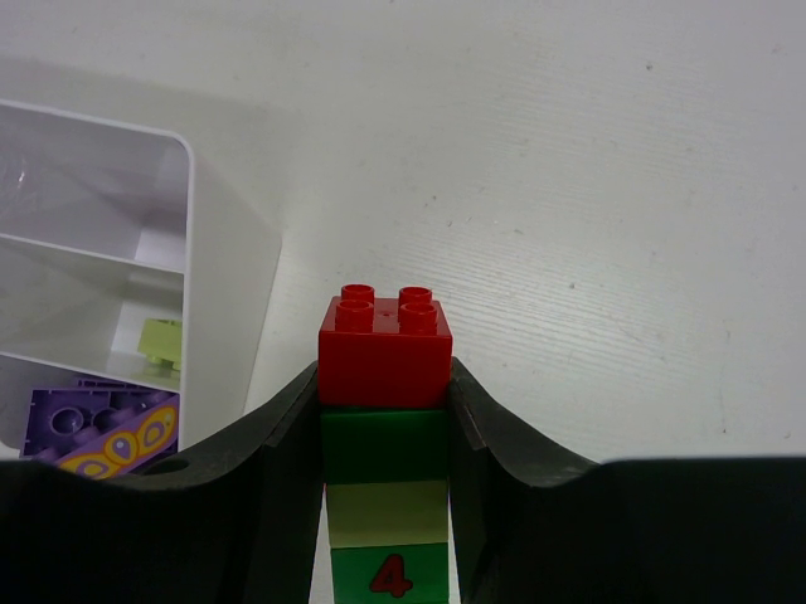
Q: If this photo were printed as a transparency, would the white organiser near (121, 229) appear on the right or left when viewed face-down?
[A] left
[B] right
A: [B]
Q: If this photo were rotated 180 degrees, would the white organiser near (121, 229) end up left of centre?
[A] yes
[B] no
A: [B]
